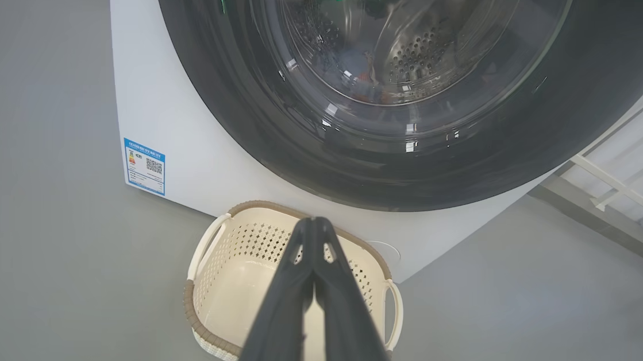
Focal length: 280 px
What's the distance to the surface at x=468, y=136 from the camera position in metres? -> About 0.312 m.
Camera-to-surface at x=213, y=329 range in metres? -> About 0.416 m.
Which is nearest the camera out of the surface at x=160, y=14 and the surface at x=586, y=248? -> The surface at x=160, y=14.
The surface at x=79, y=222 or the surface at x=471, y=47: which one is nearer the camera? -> The surface at x=471, y=47.
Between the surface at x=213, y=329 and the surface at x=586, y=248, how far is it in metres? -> About 1.426 m.
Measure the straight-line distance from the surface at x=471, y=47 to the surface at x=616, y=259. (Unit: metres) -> About 1.507 m.
